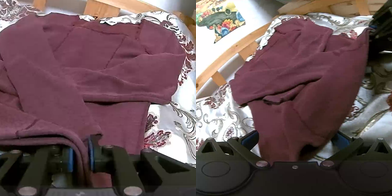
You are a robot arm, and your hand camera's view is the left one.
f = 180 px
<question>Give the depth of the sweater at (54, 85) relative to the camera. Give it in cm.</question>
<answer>27 centimetres from the camera.</answer>
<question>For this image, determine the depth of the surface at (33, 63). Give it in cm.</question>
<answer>It's roughly 30 centimetres from the lens.</answer>
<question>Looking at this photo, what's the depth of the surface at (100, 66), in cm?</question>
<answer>Estimated at 37 centimetres.</answer>
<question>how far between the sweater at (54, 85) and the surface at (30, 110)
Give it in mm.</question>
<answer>Around 55 millimetres.</answer>
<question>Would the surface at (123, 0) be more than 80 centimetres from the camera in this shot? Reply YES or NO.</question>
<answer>NO.</answer>
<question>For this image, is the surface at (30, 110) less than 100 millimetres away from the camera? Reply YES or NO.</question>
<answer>NO.</answer>
